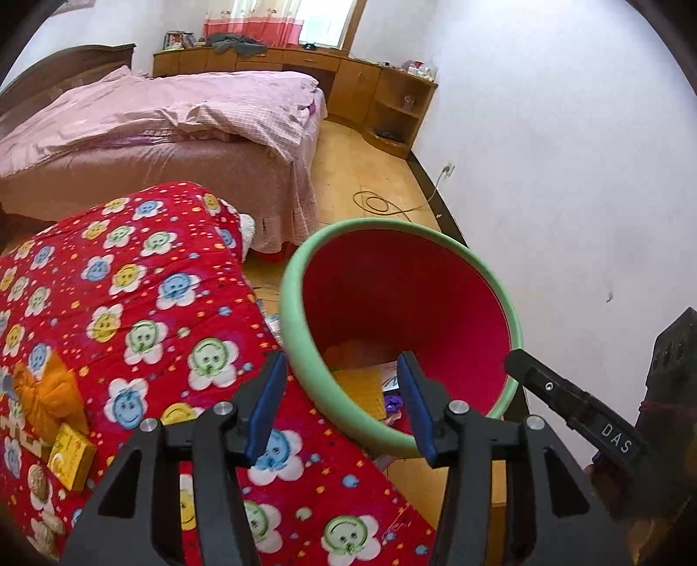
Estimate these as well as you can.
What is the depth value of the point at (223, 282)? Measure in centimetres. Return JSON. Answer: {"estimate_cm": 20.5}
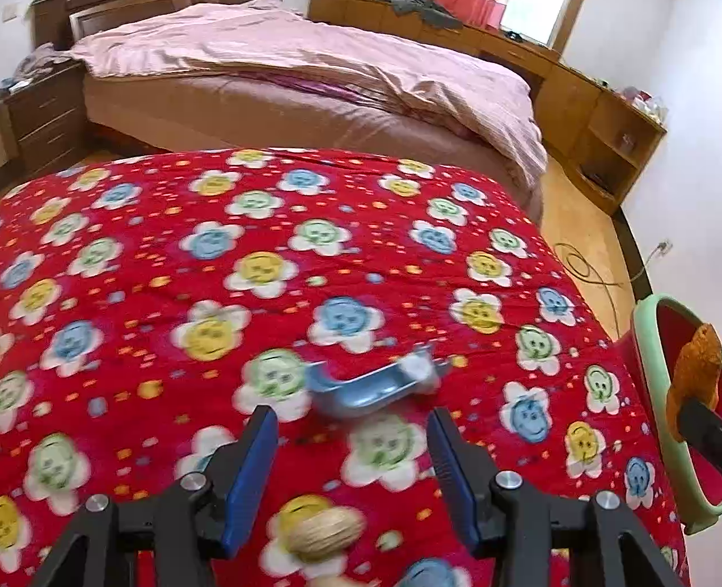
What is the depth value of the point at (147, 77)? Measure in centimetres. Return JSON. Answer: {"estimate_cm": 89.3}
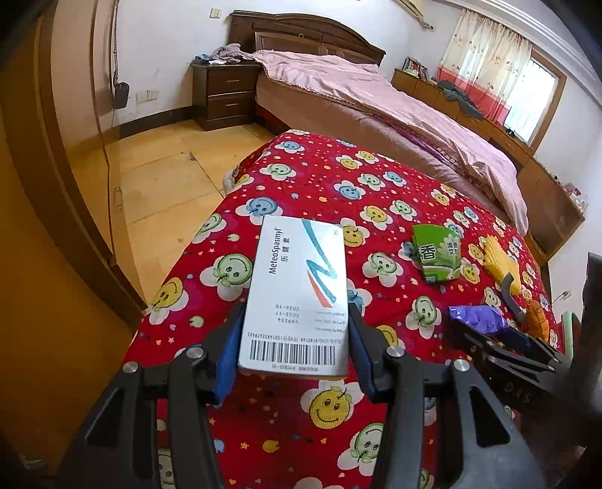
What is the depth value of the point at (360, 208)? Measure in centimetres. Return JSON. Answer: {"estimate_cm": 24.5}
